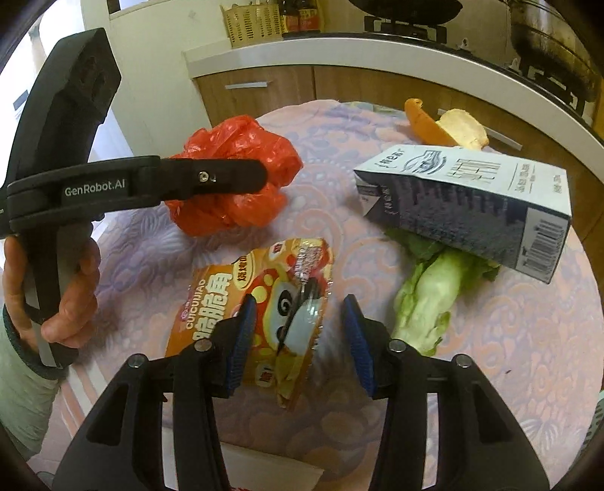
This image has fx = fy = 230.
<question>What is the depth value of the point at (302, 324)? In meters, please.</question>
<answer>Around 0.114 metres</answer>
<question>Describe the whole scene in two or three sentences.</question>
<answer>A patterned cloth covers a table holding a crumpled plastic bag, a snack packet, a carton, a leafy vegetable stalk and a piece of peel. Black gripper jaws reach in from the bottom, and a hand holds another black gripper device on the left. Behind the table is a kitchen counter with wooden cabinets and cookware on a stove.</answer>
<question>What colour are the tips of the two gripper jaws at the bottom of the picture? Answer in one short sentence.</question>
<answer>The tips are dark blue.</answer>
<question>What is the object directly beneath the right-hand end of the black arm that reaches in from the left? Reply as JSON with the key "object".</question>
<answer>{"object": "crumpled plastic bag"}</answer>
